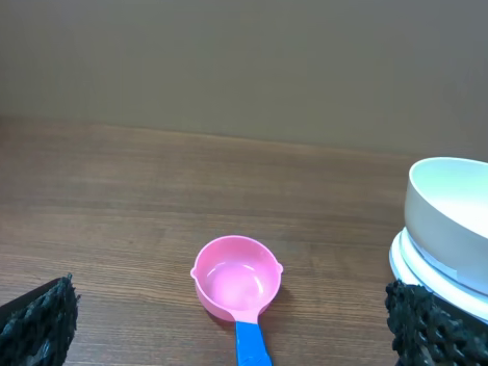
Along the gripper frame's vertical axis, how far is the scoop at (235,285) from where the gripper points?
down by 150 millimeters
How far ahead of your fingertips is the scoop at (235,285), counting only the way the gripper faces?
164 millimeters
